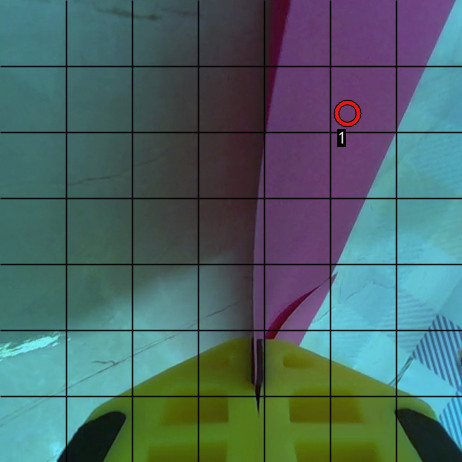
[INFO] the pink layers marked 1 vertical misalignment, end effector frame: Up: 4.1 centimeters.
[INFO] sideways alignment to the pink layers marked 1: Right: 2.6 centimeters.
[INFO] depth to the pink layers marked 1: 12.2 centimeters.
